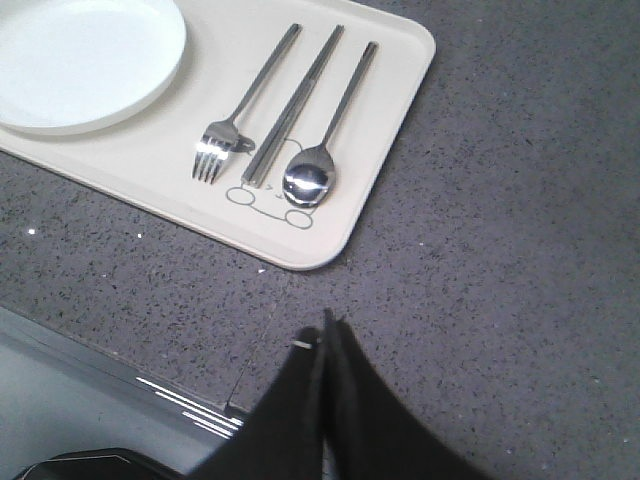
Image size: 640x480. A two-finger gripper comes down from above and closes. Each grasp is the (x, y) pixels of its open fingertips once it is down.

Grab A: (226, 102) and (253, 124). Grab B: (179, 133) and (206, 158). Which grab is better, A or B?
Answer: A

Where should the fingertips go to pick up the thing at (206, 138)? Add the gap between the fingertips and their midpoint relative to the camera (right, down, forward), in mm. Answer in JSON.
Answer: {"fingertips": [[222, 110], [254, 124]], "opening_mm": 29, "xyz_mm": [-61, -87, 387]}

